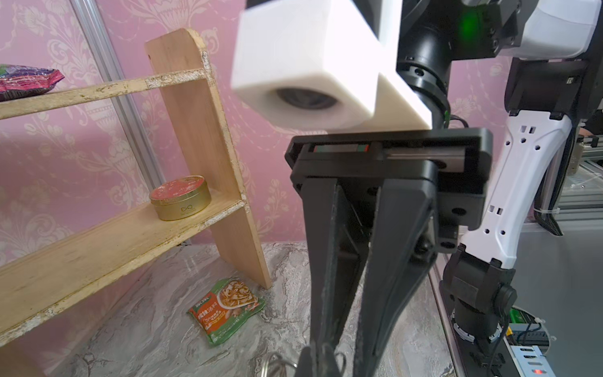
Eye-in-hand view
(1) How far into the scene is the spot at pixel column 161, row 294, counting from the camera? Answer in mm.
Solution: approximately 661 mm
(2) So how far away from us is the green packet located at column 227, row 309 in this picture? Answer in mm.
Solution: approximately 555 mm
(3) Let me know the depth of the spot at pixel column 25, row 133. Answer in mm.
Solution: approximately 545 mm
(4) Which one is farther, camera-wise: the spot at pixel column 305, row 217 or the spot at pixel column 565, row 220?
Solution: the spot at pixel column 565, row 220
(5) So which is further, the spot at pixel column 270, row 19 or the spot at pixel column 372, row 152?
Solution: the spot at pixel column 372, row 152
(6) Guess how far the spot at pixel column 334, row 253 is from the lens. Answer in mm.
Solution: approximately 121 mm
